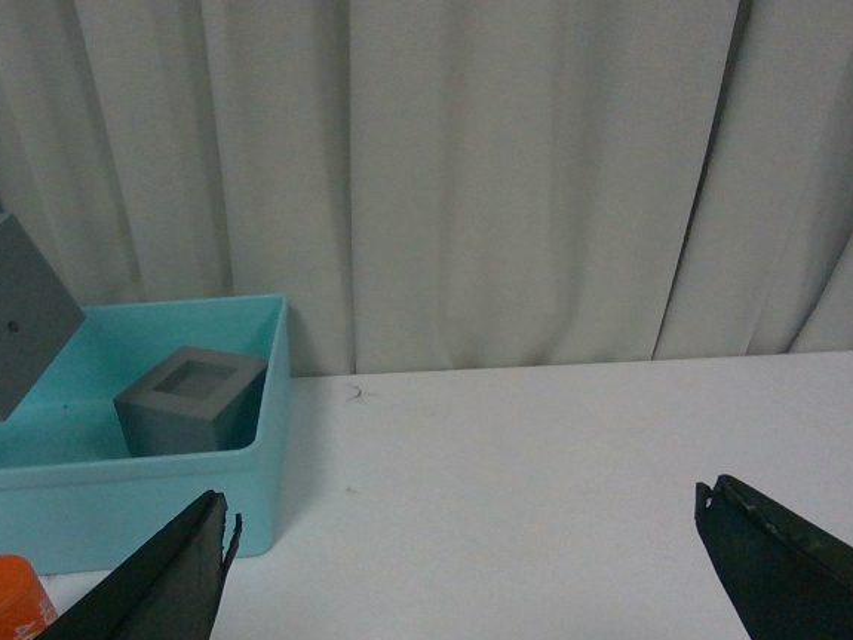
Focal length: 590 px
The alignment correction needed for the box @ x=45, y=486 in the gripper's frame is 0.22 m to the left and 0.17 m down.
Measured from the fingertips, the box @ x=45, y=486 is 0.34 m away.
